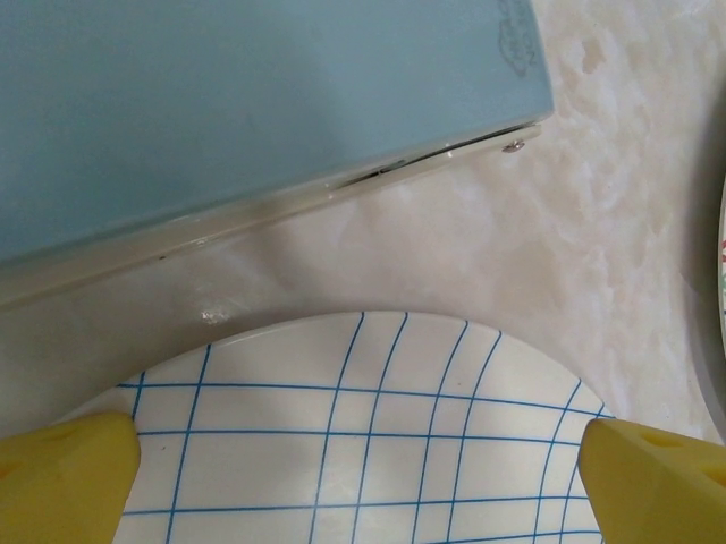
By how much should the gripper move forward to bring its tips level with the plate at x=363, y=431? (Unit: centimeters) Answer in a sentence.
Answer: The remaining forward travel before the fingers are even with the plate at x=363, y=431 is 2.7 cm.
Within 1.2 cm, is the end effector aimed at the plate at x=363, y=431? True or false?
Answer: false
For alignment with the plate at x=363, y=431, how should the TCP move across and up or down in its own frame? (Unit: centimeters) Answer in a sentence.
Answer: In gripper coordinates, pointing the fingers straight at the plate at x=363, y=431 calls for a shift of 0.1 cm to the right and 2.5 cm down.
